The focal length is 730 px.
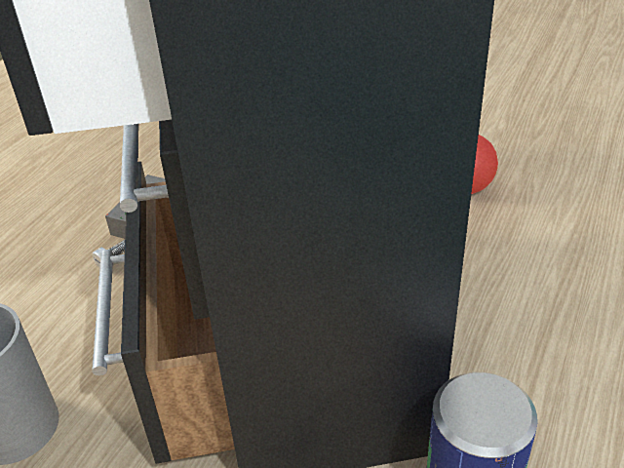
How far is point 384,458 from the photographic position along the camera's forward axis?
0.571 m

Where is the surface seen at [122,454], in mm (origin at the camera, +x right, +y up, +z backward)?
(-153, -178, -594)

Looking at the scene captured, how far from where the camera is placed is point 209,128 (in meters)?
0.360

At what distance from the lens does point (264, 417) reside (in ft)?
1.681

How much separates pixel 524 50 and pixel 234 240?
843 mm

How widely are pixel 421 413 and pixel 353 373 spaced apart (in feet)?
0.257

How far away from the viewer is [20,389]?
0.560 meters

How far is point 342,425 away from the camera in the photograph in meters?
0.534

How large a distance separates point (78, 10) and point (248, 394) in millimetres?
269

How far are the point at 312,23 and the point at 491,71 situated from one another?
786mm

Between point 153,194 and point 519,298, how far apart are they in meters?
0.394

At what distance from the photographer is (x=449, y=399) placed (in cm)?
47.2

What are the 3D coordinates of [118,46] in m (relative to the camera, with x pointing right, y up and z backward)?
(-0.093, 0.090, -0.354)

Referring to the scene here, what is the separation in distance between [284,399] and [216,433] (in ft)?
0.278

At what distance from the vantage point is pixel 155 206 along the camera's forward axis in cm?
64.5

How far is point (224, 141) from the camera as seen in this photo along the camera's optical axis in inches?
14.44

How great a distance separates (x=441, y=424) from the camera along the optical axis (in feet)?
1.510

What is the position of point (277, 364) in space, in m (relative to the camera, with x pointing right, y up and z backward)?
(-0.023, -0.085, -0.479)
